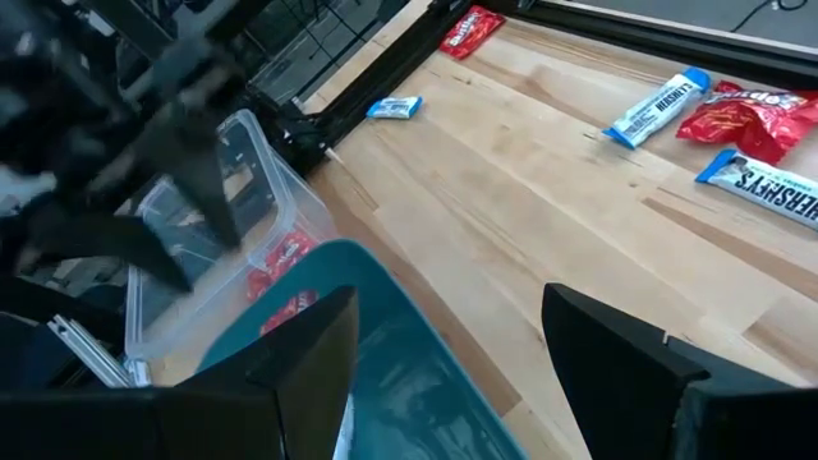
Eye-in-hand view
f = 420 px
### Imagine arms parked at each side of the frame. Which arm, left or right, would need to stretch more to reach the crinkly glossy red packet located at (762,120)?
Left.

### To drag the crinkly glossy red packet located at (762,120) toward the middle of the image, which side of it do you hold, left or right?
Left.

